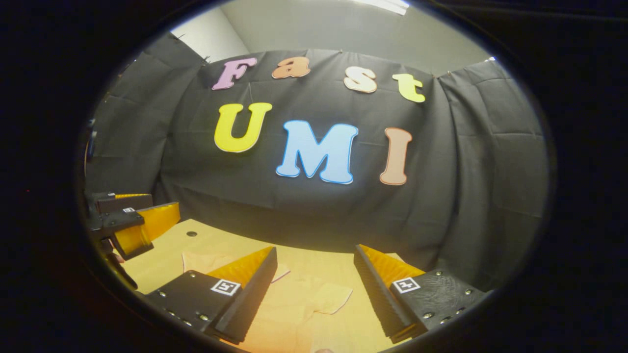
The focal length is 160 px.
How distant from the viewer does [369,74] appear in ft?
2.287

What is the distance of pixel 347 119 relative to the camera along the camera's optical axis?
676 millimetres

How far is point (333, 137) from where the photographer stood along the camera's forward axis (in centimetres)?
67.0

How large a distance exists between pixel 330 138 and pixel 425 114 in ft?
1.929

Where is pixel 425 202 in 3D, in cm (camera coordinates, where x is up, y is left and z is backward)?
(-12.0, -54.7, -62.5)

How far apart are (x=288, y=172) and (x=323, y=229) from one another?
32.6 centimetres

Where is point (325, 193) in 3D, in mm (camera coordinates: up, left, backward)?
(-61, -45, -666)

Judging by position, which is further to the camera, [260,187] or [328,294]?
[260,187]

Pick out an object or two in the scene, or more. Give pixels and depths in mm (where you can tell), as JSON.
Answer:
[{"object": "table", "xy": [206, 239], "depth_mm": 508}, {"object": "shirt", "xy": [294, 307]}]

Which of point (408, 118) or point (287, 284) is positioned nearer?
point (287, 284)

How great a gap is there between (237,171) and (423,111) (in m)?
1.052

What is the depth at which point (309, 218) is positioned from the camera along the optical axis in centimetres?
66.6

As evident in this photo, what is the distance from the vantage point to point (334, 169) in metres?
0.667

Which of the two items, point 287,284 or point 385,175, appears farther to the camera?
point 385,175

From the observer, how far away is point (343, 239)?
0.663 metres

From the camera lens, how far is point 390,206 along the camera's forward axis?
656 mm

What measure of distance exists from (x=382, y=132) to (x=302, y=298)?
0.803 meters

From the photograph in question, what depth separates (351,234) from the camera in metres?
0.663
